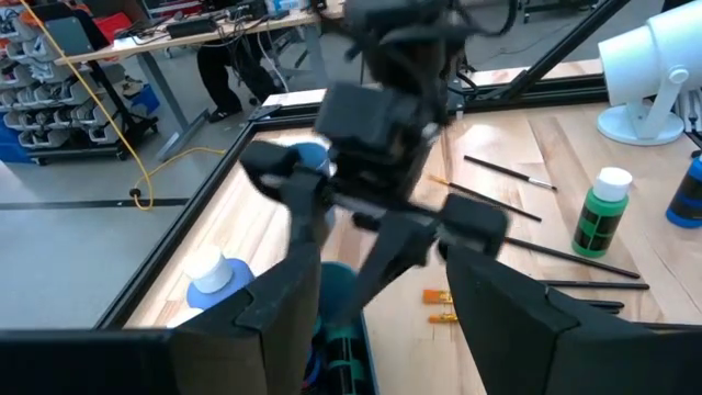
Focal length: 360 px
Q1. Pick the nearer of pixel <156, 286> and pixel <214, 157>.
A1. Pixel <156, 286>.

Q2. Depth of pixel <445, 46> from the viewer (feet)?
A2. Approx. 0.8 feet.

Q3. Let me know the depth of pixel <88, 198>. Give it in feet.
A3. Approx. 7.9 feet.

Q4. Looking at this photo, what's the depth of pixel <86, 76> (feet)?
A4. Approx. 8.2 feet.

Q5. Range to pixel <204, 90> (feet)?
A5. Approx. 11.1 feet.

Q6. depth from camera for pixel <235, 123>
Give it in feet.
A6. Approx. 9.4 feet.

